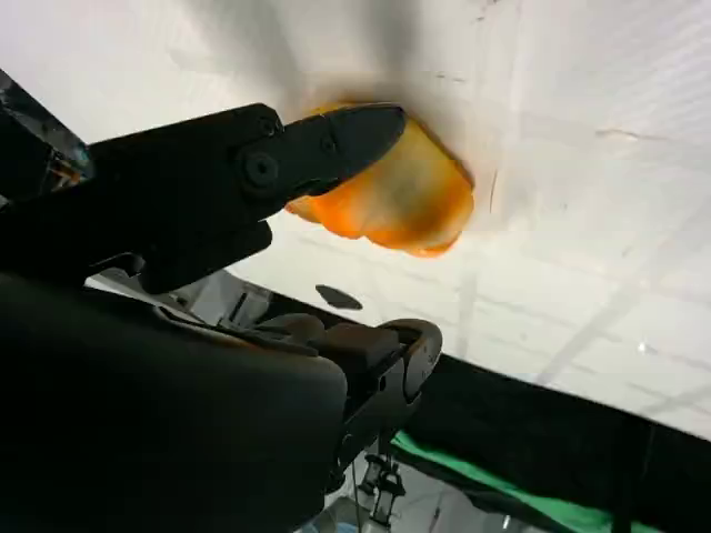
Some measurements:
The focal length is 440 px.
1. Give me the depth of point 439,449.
76.2 centimeters
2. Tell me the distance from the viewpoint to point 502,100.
15.5 centimeters
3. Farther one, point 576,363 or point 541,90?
point 576,363
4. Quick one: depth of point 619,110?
13.9 centimeters
